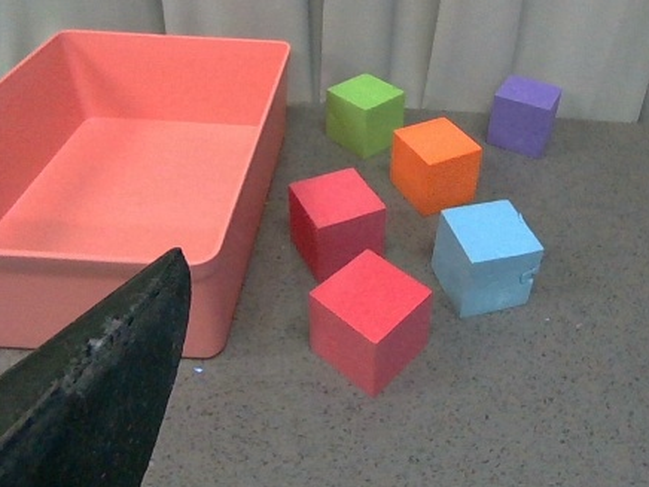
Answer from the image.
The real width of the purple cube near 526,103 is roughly 6 centimeters.
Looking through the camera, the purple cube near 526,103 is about 63 centimeters away.
